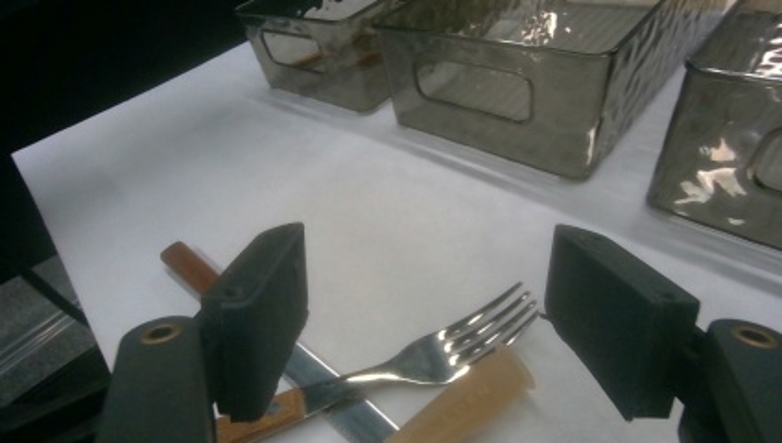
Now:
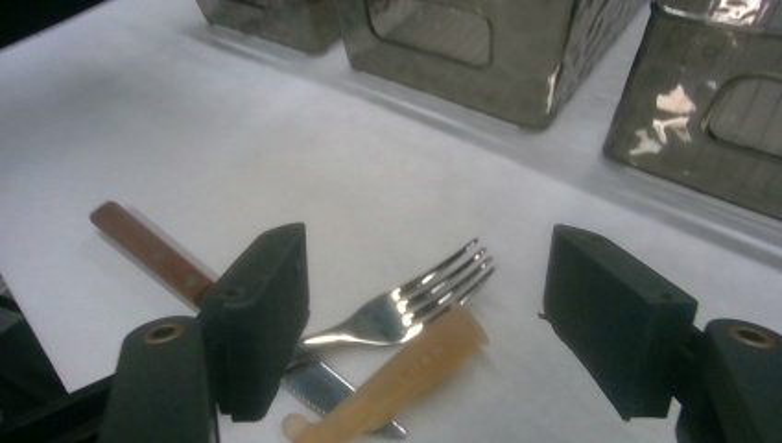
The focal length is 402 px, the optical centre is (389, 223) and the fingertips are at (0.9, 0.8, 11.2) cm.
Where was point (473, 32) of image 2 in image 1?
[513, 91]
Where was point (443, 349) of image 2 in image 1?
[488, 390]
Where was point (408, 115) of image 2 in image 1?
[452, 167]
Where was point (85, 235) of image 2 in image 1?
[155, 272]
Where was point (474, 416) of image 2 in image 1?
out of view
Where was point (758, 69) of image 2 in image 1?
out of view
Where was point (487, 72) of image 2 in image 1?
[528, 127]
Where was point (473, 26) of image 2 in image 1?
[513, 86]
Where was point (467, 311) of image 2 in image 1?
[513, 353]
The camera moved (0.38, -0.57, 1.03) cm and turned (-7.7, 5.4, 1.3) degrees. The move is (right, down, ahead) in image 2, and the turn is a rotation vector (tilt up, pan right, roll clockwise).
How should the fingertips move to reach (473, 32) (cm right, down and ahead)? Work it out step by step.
In image 1: (513, 91)
Lens distortion: small
Without the rotation = (513, 91) rotated by (7.7, -5.4, -1.3) degrees = (474, 30)
Parallax in y = 30 - 32 = -2 px, too small to triangulate
Depth: about 20.3 cm
Right of the camera = (x - centre x) * depth / focal length = (473 - 389) * 20.3 / 402 = 4.2 cm
Down from the camera = (y - centre y) * depth / focal length = (32 - 223) * 20.3 / 402 = -9.6 cm
Offset = (right, down, depth) - fingertips = (4.2, -9.6, 20.3) - (0.9, 0.8, 11.2) = (3.3, -10.4, 9.1) cm
If I closed now, would that point be between the fingertips? no
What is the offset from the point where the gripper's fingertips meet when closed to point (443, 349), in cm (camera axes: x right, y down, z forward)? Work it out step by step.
In image 1: (488, 390)
Lens distortion: small
Without the rotation = (488, 390) rotated by (7.7, -5.4, -1.3) degrees = (448, 326)
Parallax in y = 326 - 349 = -23 px
Pixels from centre = 326 - 223 = 103 px
Depth = (focal length * move down - pixels from centre * move ahead) / parallax = (402 * (-0.57) - 103 * 1.03) / (-23) = (-229.14 - 106.09) / (-23) = -335.23 / (-23) = 14.6 cm
Right of the camera = (x - centre x) * depth / focal length = (443 - 389) * 14.6 / 402 = 2.0 cm
Down from the camera = (y - centre y) * depth / focal length = (349 - 223) * 14.6 / 402 = 4.6 cm
Offset = (right, down, depth) - fingertips = (2.0, 4.6, 14.6) - (0.9, 0.8, 11.2) = (1.1, 3.8, 3.4) cm
If I closed now, would that point be between the fingertips? no
